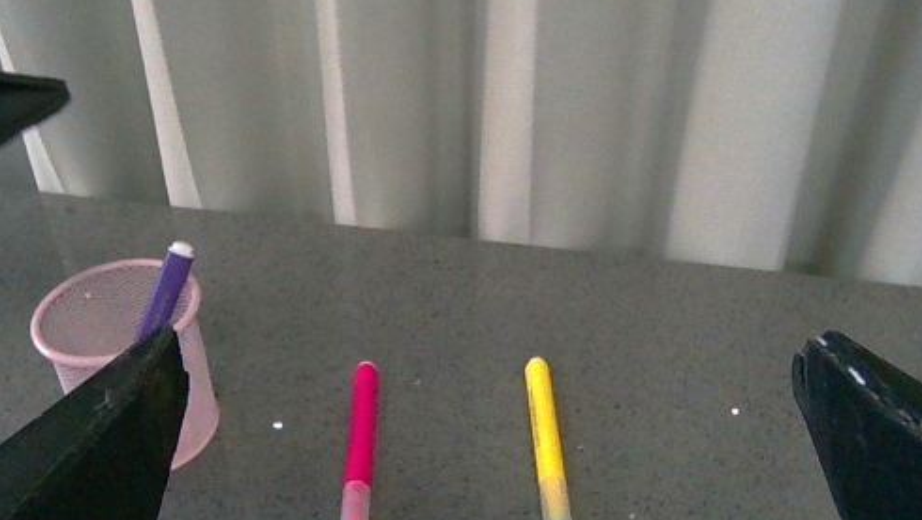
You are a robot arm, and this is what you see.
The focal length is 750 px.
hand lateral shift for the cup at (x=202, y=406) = Left 13.8 cm
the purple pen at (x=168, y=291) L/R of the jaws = Left
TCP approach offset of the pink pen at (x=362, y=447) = 22.9 cm
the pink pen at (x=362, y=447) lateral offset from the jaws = Left 4.2 cm
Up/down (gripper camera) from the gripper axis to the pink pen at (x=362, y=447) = Down
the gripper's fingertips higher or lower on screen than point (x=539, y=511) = Higher
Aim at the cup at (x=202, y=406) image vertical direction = Down
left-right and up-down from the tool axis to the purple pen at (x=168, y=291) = Left 14.1 cm; down 17.7 cm
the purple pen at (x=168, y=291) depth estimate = 39.5 cm
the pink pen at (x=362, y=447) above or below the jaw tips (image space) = Below
